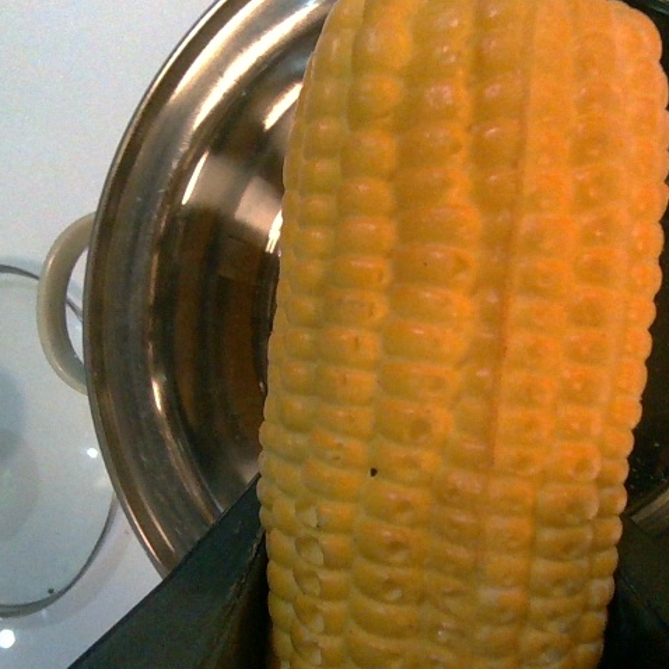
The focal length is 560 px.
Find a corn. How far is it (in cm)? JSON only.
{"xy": [459, 349], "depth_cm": 6.0}
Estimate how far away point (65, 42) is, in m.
0.364
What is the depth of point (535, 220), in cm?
5.9
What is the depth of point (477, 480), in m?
0.060
